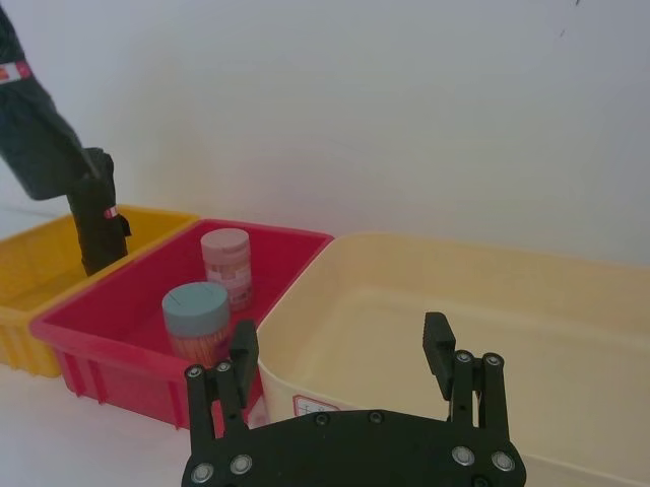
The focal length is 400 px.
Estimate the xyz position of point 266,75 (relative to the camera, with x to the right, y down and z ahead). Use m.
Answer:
(-0.070, -0.196, 0.463)

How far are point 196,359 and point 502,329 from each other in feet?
0.94

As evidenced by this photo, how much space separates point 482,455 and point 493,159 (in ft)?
1.25

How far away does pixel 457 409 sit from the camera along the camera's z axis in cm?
13.1

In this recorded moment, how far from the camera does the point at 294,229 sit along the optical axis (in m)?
0.46

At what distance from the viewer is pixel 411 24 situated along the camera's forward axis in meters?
0.40

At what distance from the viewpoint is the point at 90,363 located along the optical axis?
0.28 m

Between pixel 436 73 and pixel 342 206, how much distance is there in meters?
0.18

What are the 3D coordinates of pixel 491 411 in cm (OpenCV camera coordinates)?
(5.4, 5.6, 13.2)

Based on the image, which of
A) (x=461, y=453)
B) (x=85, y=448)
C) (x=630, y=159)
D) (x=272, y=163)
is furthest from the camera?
(x=272, y=163)

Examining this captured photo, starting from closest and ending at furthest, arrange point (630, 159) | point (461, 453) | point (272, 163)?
point (461, 453) < point (630, 159) < point (272, 163)

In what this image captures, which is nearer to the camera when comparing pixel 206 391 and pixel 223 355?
pixel 206 391

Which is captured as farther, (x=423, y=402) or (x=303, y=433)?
(x=423, y=402)

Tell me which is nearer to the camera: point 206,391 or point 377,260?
point 206,391

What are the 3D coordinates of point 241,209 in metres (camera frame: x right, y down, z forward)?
(-0.116, -0.047, 0.543)

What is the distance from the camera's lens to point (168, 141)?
0.54 metres

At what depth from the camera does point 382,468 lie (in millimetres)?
100

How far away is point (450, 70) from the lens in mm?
404

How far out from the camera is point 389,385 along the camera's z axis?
0.34 meters

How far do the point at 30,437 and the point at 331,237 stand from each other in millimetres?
304

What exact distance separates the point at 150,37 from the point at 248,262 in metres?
0.32

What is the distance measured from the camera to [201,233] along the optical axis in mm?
476

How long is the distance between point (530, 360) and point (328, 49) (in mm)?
372
